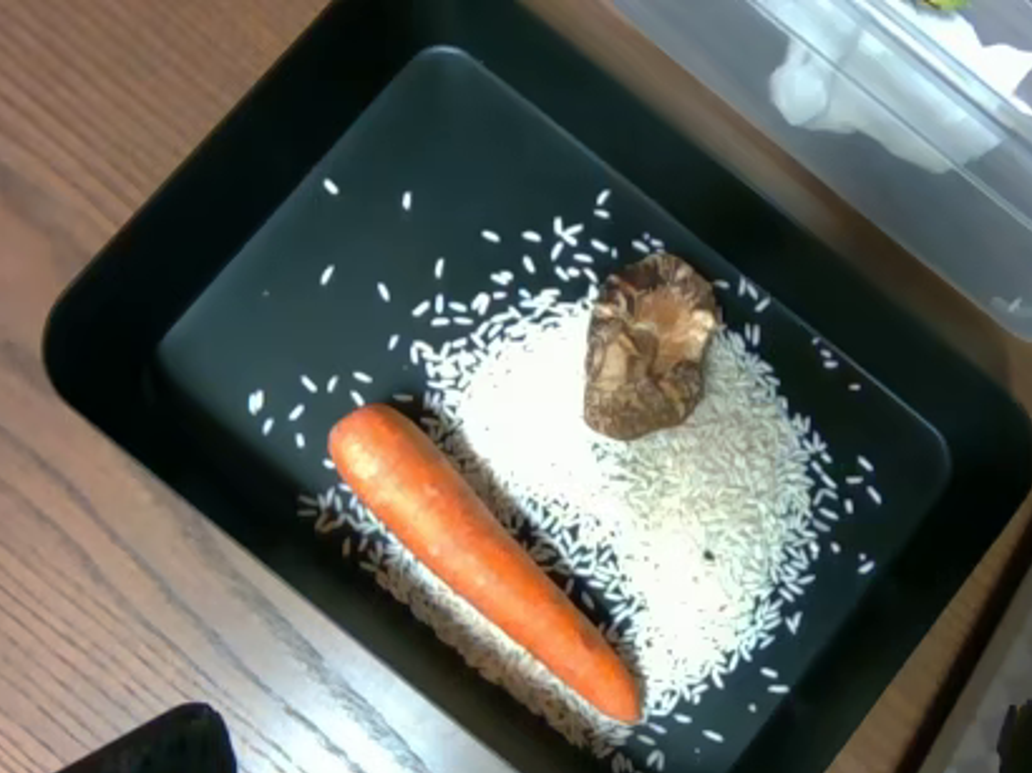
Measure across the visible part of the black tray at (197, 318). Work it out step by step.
Real span ≈ 27.2 cm
Edges: (212, 139), (884, 681)
Span in pixels = sqrt((884 - 212)^2 + (681 - 139)^2) = 863 px
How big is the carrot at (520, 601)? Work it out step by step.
Real span ≈ 13.5 cm
Edges: (345, 417), (635, 721)
Span in pixels = sqrt((635 - 345)^2 + (721 - 417)^2) = 420 px
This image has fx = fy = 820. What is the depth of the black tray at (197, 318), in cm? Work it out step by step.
Distance from the camera = focal length * real span / span in pixels = 820 * 27.2 / 863 = 25.8 cm
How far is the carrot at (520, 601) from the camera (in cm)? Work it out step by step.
Distance from the camera = focal length * real span / span in pixels = 820 * 13.5 / 420 = 26.4 cm
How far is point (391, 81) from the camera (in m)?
0.296
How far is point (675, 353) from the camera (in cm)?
27.1
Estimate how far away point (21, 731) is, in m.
0.271
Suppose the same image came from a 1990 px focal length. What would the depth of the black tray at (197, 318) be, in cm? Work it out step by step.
Distance from the camera = focal length * real span / span in pixels = 1990 * 27.2 / 863 = 62.7 cm
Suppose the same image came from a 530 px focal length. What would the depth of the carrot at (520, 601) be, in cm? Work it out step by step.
Distance from the camera = focal length * real span / span in pixels = 530 * 13.5 / 420 = 17.0 cm
